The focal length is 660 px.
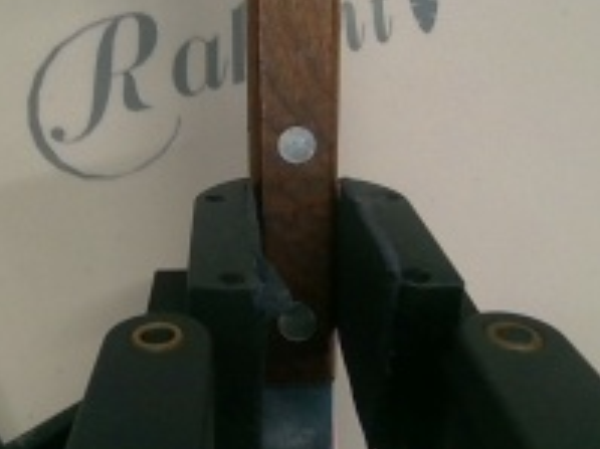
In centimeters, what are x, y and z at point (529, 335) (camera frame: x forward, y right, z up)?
(7.8, 2.6, -1.3)

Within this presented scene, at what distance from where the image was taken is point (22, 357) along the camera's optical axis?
11.0 cm

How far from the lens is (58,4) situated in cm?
12.6

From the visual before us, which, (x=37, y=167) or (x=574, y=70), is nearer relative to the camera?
(x=37, y=167)

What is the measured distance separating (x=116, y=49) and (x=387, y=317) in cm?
8.2

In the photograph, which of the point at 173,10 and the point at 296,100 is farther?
the point at 173,10

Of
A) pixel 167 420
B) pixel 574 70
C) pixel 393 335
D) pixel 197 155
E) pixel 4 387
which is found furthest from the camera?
pixel 574 70

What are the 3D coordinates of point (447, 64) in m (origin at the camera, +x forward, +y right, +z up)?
(0.158, 0.034, 0.037)

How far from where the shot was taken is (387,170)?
14.5 cm

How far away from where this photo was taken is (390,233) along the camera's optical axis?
3.48 inches

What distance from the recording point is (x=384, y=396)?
0.271 ft

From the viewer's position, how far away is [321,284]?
3.97 inches

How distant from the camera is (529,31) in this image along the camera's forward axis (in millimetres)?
169

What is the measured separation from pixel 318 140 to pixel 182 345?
0.041 m

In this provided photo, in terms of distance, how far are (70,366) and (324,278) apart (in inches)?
1.92

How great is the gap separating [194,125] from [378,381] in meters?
0.069

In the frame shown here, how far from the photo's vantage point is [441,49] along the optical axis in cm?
15.8

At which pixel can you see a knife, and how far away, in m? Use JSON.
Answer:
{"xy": [293, 94], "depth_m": 0.096}
